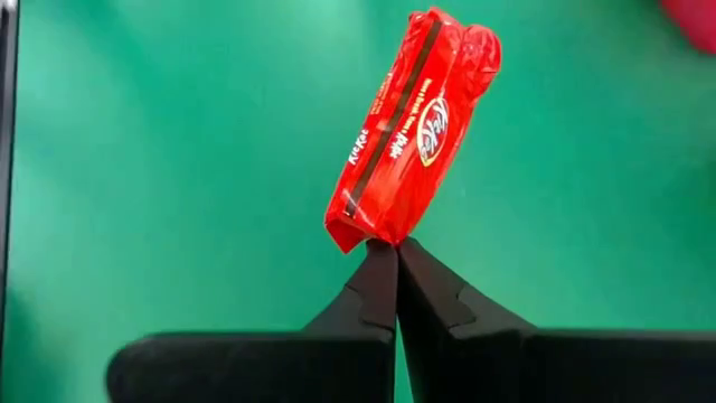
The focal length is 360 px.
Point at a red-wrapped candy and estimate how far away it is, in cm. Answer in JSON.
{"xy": [412, 123], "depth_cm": 10.2}
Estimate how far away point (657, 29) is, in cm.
27.6
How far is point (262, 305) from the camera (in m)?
0.22
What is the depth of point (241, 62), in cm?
28.2
